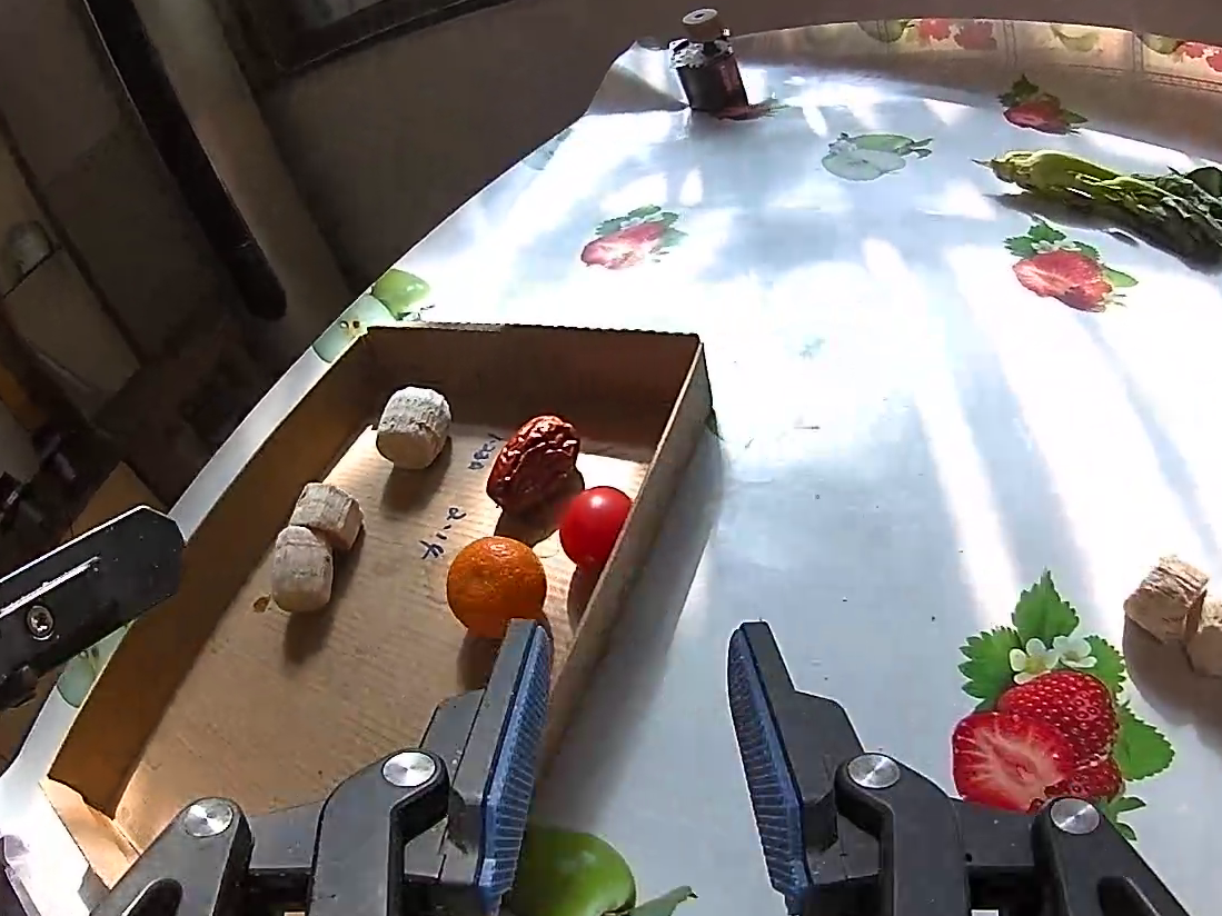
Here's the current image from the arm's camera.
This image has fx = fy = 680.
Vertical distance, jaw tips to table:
9.0 cm
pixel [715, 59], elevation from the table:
5.2 cm
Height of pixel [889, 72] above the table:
1.5 cm
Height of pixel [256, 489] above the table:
2.6 cm
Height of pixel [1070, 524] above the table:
0.0 cm
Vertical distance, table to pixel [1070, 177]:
1.8 cm
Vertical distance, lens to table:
20.5 cm
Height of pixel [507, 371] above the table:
1.7 cm
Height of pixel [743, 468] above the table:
0.0 cm
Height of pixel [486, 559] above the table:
3.4 cm
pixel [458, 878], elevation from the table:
13.5 cm
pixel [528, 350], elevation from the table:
2.8 cm
